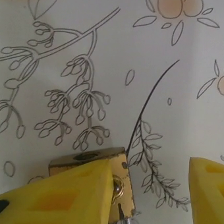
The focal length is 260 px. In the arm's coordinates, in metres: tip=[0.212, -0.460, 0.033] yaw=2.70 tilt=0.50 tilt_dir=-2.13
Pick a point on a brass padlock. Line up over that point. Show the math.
Brass padlock: at (124, 172)
Going straight down, the gripper lands at: (145, 160)
Offset right in the image ≈ -0.008 m
Offset up in the image ≈ -0.002 m
Image right, in the arm's axes = (cos(yaw), sin(yaw)) = (cos(2.70), sin(2.70)) = (-0.904, 0.427)
Image up, in the arm's axes = (-sin(yaw), cos(yaw)) = (-0.427, -0.904)
Move = offset right × image right + offset up × image up = -0.008 × (-0.904, 0.427) + (-0.002) × (-0.427, -0.904) = (0.008, -0.002) m
New position = tip + move = (0.212, -0.460) + (0.008, -0.002) = (0.220, -0.462) m
Distance to move = √(0.008² + (-0.002)²) = 0.008 m
Already lined up (within 0.02 m)? 0.008 < 0.02, so yes
